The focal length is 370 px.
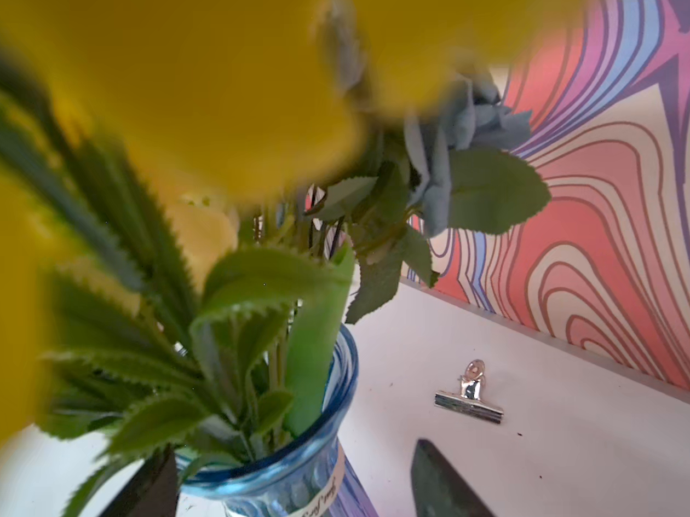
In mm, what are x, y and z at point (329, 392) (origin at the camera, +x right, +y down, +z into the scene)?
(-7, 52, 153)

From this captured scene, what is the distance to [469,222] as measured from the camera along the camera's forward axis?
0.454 feet

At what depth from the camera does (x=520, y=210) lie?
0.132m

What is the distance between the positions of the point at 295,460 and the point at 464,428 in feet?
0.952

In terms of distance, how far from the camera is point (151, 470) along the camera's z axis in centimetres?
7.3

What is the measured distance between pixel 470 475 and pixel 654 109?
0.334 m

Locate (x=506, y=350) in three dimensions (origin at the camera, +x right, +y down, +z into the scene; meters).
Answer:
(0.183, 0.100, 0.456)

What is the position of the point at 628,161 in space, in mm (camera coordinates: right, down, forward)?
(260, -85, 377)

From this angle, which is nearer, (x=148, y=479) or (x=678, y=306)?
(x=148, y=479)

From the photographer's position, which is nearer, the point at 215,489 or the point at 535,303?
the point at 215,489

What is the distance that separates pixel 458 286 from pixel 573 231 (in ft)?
0.601

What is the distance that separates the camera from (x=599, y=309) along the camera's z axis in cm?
44.5

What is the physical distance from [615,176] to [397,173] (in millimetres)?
356

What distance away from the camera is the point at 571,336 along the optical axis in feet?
1.574

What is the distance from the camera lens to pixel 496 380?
1.382ft

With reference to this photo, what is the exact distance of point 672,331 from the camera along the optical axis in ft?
1.314

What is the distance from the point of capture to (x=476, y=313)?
0.524m

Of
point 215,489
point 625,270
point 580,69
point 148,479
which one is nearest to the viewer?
point 148,479

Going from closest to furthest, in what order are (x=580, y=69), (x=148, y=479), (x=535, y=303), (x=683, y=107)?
(x=148, y=479), (x=683, y=107), (x=580, y=69), (x=535, y=303)

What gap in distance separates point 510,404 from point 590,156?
0.802ft

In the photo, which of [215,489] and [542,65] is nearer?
[215,489]

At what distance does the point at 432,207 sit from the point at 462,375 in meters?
0.336

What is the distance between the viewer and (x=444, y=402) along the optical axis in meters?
0.404
